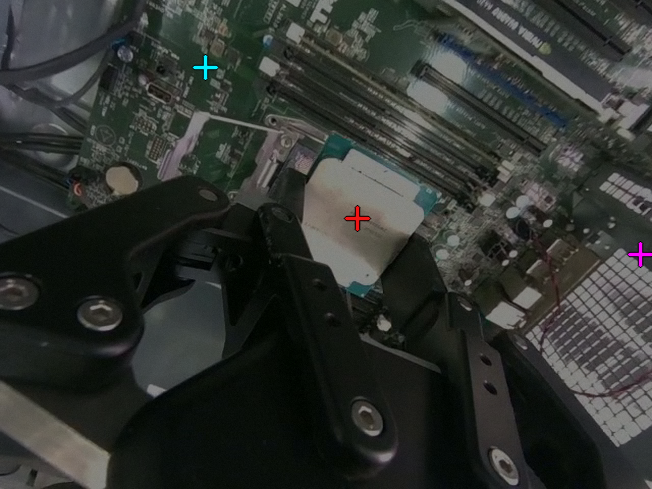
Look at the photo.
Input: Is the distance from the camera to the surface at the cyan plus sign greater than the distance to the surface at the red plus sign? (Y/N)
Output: Y.
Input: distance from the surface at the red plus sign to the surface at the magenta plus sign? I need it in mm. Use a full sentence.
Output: A string stretched from the surface at the red plus sign to the surface at the magenta plus sign would measure 182 mm.
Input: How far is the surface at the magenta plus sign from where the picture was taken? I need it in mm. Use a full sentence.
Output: The camera is separated from the surface at the magenta plus sign by 223 mm.
